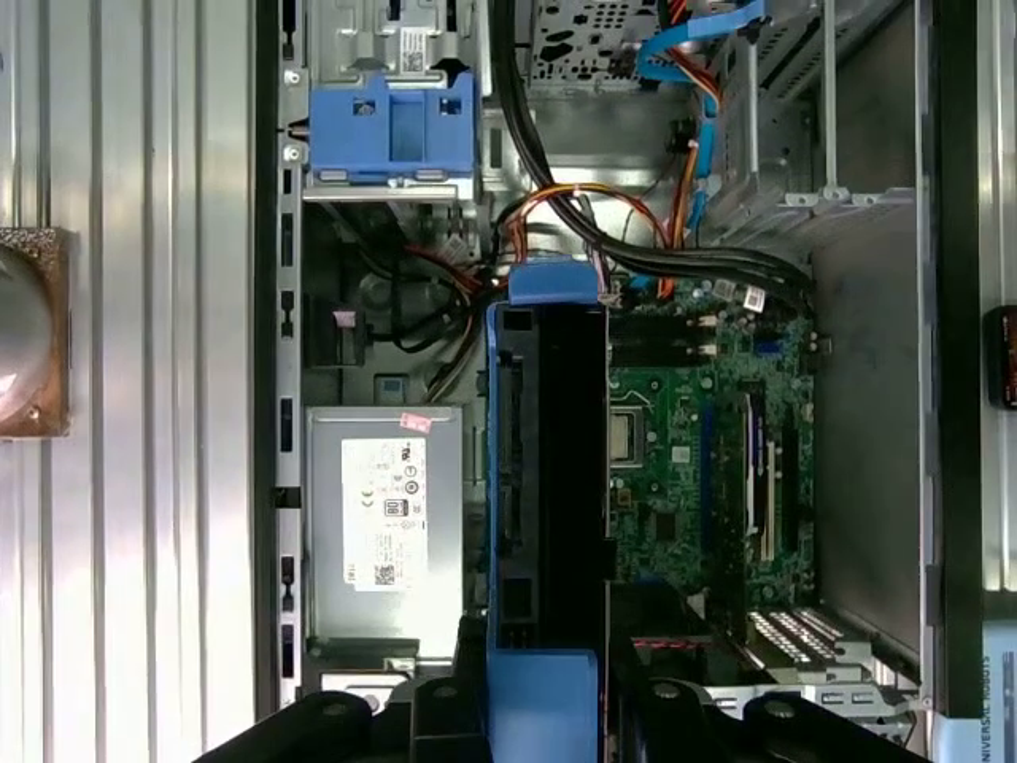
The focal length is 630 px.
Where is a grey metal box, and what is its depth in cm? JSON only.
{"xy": [383, 525], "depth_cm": 31.9}
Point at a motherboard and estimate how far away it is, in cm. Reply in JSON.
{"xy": [699, 461], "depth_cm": 46.1}
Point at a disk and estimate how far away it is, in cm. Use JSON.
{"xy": [547, 479], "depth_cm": 12.6}
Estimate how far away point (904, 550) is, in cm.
36.0
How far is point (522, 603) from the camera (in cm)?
12.5
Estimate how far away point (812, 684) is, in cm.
30.8
